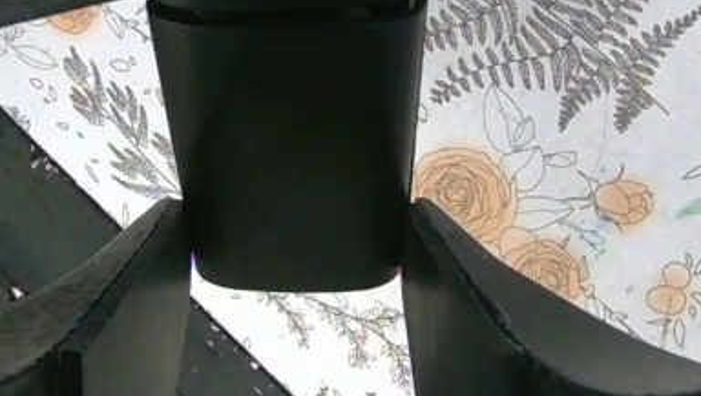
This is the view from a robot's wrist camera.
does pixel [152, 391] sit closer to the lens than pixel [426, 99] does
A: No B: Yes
B: Yes

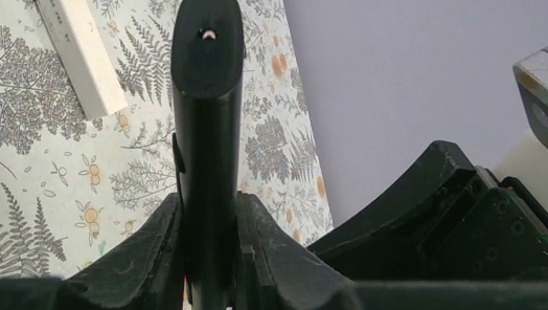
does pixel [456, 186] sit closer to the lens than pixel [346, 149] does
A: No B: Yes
B: Yes

